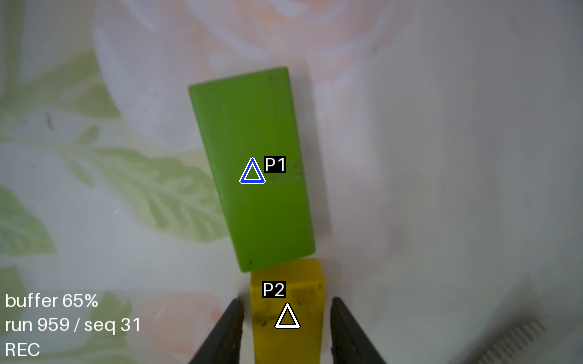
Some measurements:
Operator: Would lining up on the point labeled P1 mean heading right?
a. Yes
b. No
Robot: b. No
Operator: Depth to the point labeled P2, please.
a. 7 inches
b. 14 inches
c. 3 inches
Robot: c. 3 inches
